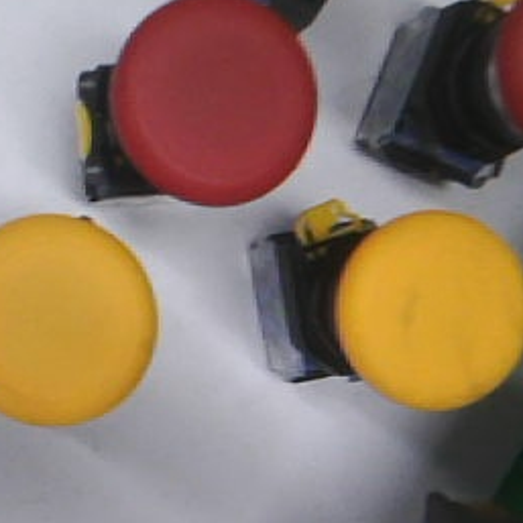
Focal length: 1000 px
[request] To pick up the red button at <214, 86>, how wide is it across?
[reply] around 3.7 cm
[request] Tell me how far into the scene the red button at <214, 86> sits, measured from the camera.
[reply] around 18.0 cm
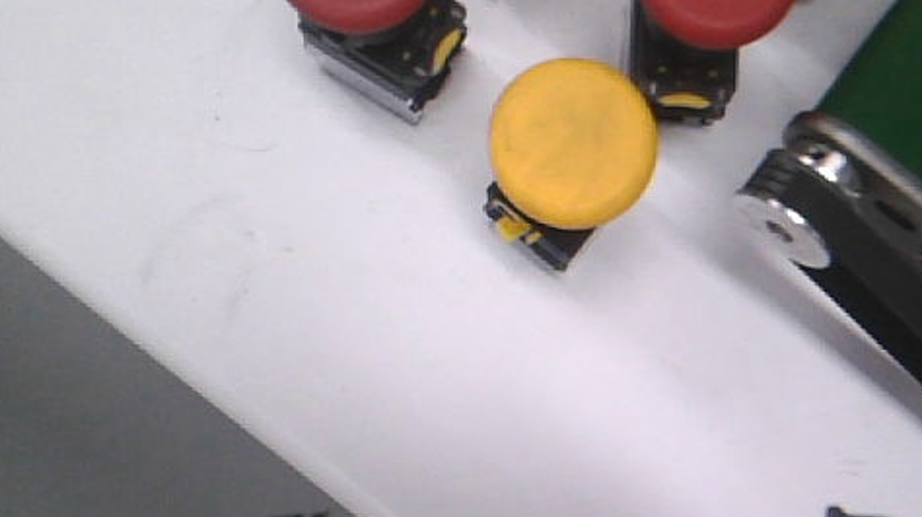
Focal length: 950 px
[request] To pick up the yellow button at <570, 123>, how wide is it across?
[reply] around 3.7 cm
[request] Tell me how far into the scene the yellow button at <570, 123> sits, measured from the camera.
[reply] around 21.1 cm
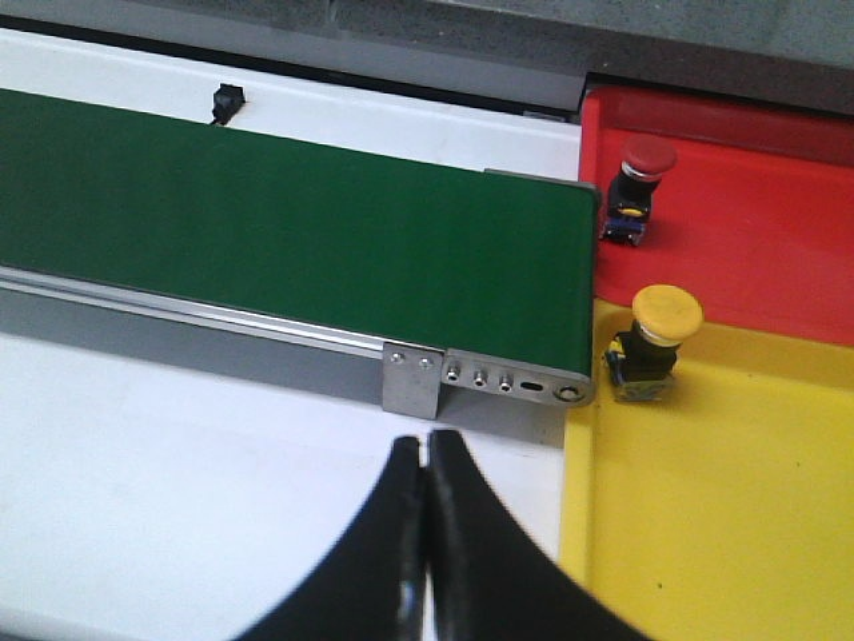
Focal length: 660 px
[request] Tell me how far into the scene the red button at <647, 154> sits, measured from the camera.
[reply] around 44.7 cm
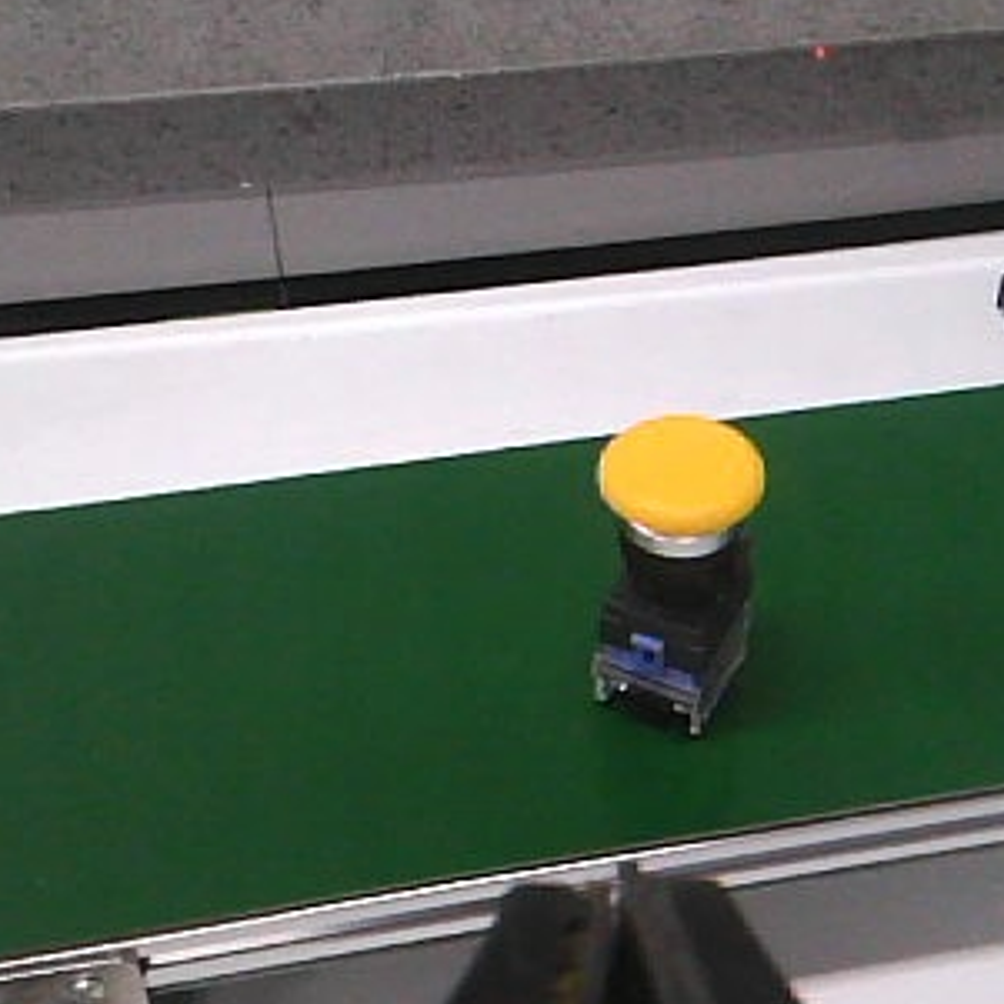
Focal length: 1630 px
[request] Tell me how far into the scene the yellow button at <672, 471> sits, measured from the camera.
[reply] around 35.5 cm
